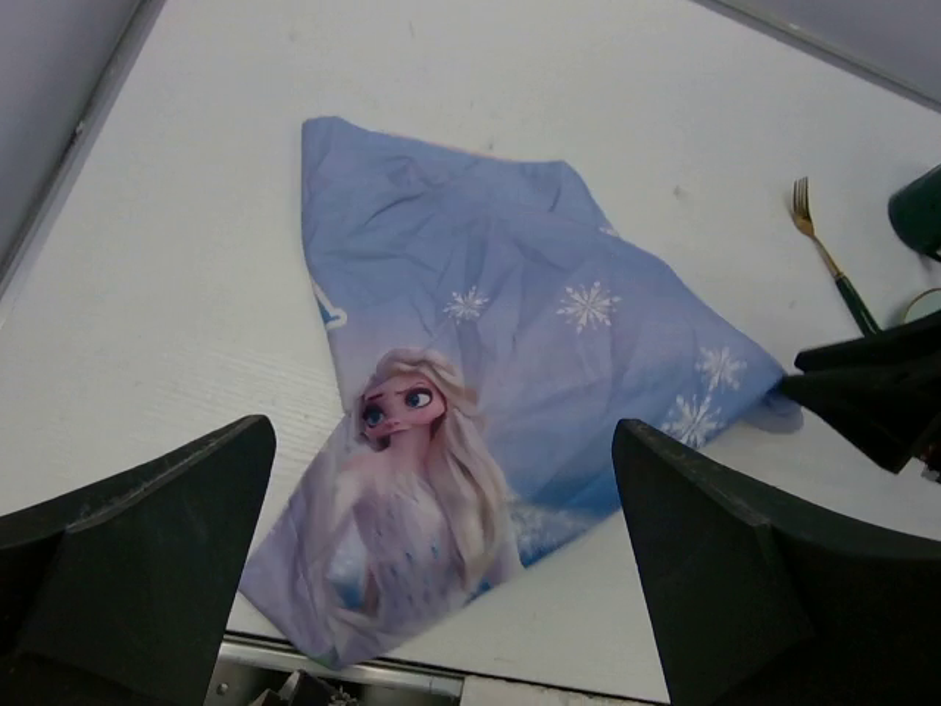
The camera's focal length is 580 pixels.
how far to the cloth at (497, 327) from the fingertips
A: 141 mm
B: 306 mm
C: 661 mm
B

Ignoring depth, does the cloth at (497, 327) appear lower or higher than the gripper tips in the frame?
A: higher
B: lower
A

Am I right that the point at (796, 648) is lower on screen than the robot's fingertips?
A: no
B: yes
B

